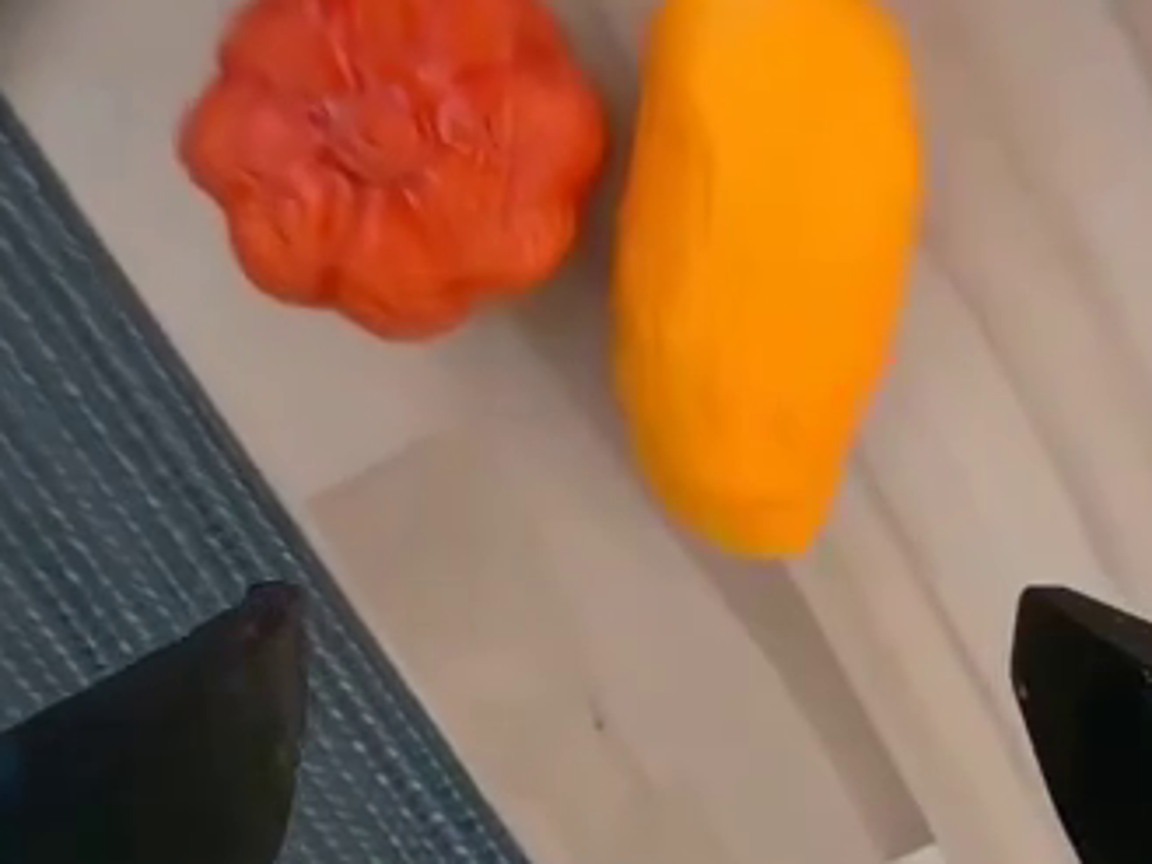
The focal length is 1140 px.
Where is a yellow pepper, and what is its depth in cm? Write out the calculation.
Position in the image: (765, 232)
Opposite edges: (619, 229), (910, 273)
Size in pixels = √((910 − 619)² + (273 − 229)²) = 294 px
True size ≈ 5.6 cm
Depth = focal length × true size / size in pixels = 1140 × 5.6 / 294 = 21.7 cm
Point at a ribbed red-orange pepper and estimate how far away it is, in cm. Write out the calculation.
Position in the image: (390, 131)
Opposite edges: (229, 233), (566, 41)
Size in pixels = √((566 − 229)² + (233 − 41)²) = 388 px
True size ≈ 7.1 cm
Depth = focal length × true size / size in pixels = 1140 × 7.1 / 388 = 20.9 cm
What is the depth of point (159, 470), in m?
0.270
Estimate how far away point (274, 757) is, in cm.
9.4
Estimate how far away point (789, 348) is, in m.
0.211
